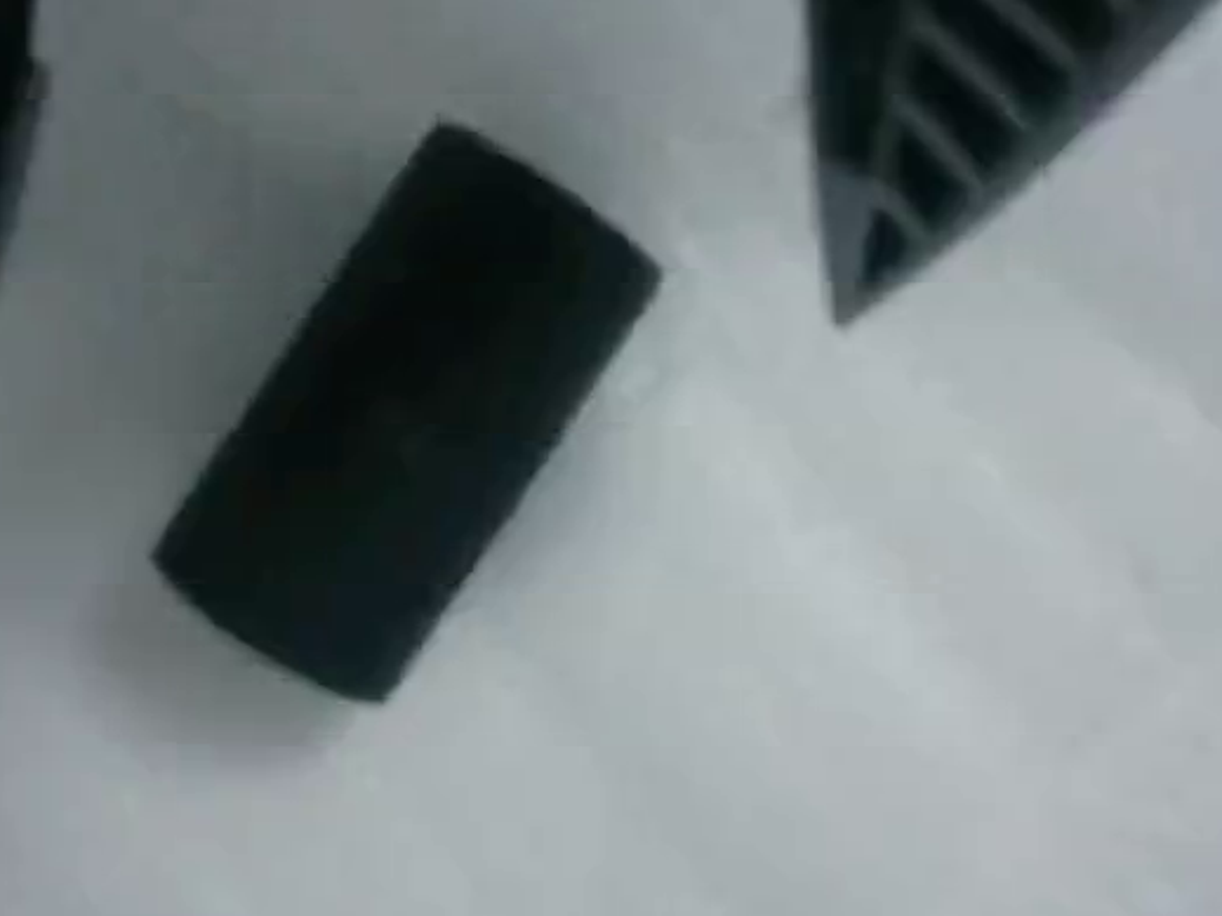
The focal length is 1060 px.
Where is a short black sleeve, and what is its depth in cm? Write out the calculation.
Location: (406, 415)
Endpoints: (254, 648), (559, 186)
Apparent span = sqrt((559 - 254)^2 + (648 - 186)^2) = 554 px
Actual span ≈ 6.8 cm
Distance = focal length * actual span / apparent span = 1060 * 6.8 / 554 = 13.0 cm
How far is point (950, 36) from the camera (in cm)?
7.7
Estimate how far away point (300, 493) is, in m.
0.131
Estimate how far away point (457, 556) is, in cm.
13.6
